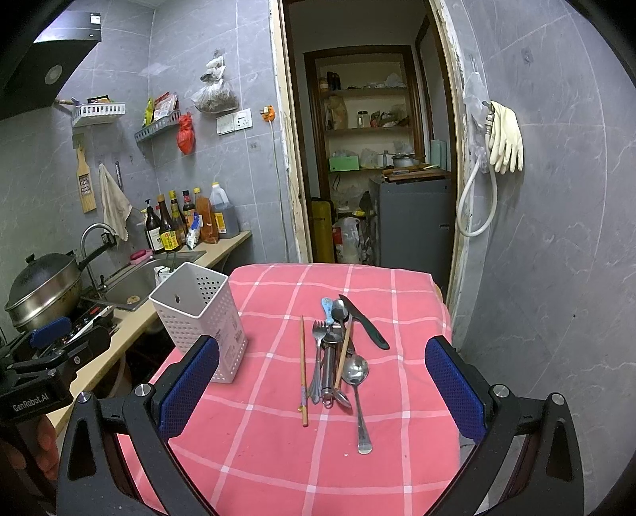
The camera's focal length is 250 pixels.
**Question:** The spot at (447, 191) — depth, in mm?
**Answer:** 1183 mm or so.

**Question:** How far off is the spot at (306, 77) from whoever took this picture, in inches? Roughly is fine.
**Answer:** Depth: 66 in.

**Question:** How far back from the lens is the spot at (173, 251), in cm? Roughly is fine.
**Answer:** 95 cm from the camera.

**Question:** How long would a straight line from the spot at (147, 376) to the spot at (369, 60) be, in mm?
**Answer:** Close to 2648 mm.

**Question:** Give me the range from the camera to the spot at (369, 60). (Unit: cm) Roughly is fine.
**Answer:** About 156 cm.

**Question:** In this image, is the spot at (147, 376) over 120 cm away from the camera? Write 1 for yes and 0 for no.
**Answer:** 0

